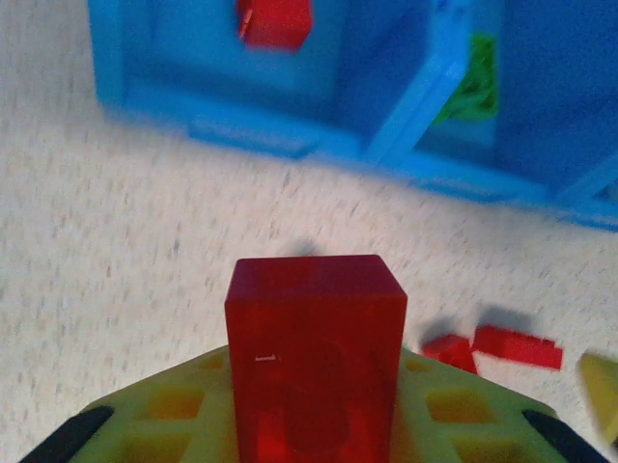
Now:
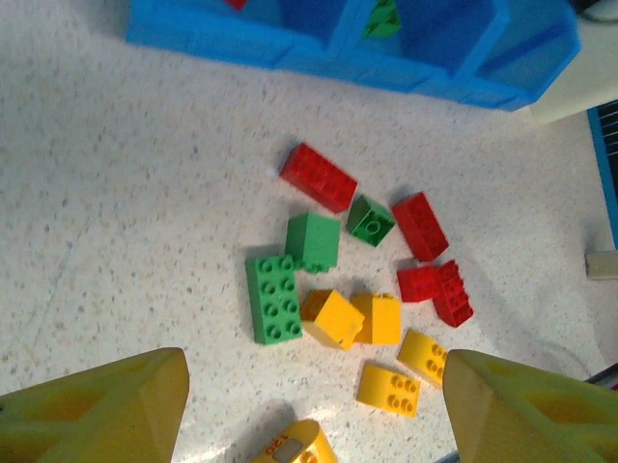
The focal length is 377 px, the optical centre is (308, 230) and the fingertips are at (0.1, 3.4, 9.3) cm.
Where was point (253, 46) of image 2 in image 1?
[269, 138]
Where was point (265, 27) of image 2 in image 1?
[285, 121]
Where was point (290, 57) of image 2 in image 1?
[315, 155]
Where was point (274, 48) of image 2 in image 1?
[293, 145]
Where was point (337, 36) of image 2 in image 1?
[381, 140]
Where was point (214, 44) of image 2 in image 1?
[221, 131]
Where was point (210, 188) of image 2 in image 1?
[182, 295]
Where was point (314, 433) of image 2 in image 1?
out of view
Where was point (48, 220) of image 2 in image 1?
out of view
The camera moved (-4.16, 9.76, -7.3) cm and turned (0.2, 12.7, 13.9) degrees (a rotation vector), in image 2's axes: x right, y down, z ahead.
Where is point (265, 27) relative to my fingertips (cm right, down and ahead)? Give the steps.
In image 1: (285, 121)
Lens distortion: small
Corrected for the turn = (285, 121) rotated by (-0.2, -12.7, -13.9) degrees = (172, 137)
Disparity in y = 137 − 27 = 110 px
Pixels from centre = 137 − 230 = -93 px
Depth = (focal length × move down − pixels from centre × move ahead) / disparity = (377 × 9.76 − (-93) × (-7.3)) / 110 = (3679.52 − 678.9) / 110 = 3000.62 / 110 = 27.3 cm
Right of the camera ≈ -3.2 cm
Down from the camera ≈ -14.9 cm
From the fingertips = (right, down, depth) − fingertips = (-3.2, -14.9, 27.3) − (0.1, 3.4, 9.3) = (-3.3, -18.3, 18.0) cm
Would closing now pinch that exact spot? no
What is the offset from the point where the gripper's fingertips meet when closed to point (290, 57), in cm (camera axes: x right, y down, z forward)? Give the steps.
In image 1: (315, 155)
Lens distortion: small
Corrected for the turn = (315, 155) rotated by (-0.2, -12.7, -13.9) degrees = (212, 165)
Disparity in y = 165 − 57 = 108 px
Pixels from centre = 165 − 230 = -65 px
Depth = (focal length × move down − pixels from centre × move ahead) / disparity = (377 × 9.76 − (-65) × (-7.3)) / 108 = (3679.52 − 474.5) / 108 = 3205.02 / 108 = 29.7 cm
Right of the camera ≈ -1.5 cm
Down from the camera ≈ -13.8 cm
From the fingertips = (right, down, depth) − fingertips = (-1.5, -13.8, 29.7) − (0.1, 3.4, 9.3) = (-1.6, -17.2, 20.4) cm
Would closing now pinch that exact spot? no
